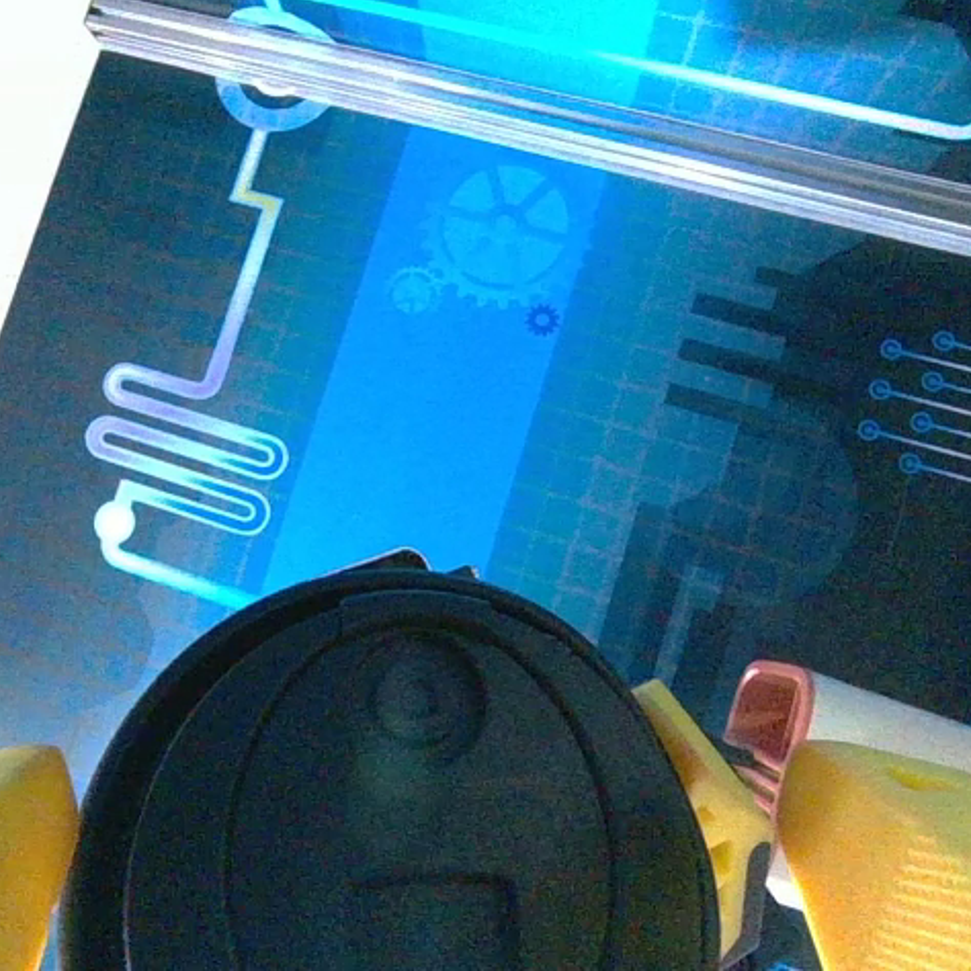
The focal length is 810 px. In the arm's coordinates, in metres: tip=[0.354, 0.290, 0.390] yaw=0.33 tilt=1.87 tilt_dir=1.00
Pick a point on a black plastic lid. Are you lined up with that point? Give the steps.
Black plastic lid: at (394, 771)
Going straight down, the gripper lands at: (424, 785)
Offset right in the picture ≈ 0.001 m
Offset up in the picture ≈ 0.006 m
Picture right, in the arm's axes = (cos(yaw), sin(yaw)) = (cos(0.33), sin(0.33)) = (0.946, 0.324)
Picture up, in the arm's axes = (-sin(yaw), cos(yaw)) = (-0.324, 0.946)
Move = offset right × picture right + offset up × picture up = 0.001 × (0.946, 0.324) + 0.006 × (-0.324, 0.946) = (-0.001, 0.006) m
Target = tip + move = (0.354, 0.290) + (-0.001, 0.006) = (0.353, 0.296) m
Distance to move = √((-0.001)² + 0.006²) = 0.006 m
Lined up (within 0.02 m)? 0.006 < 0.02, so yes
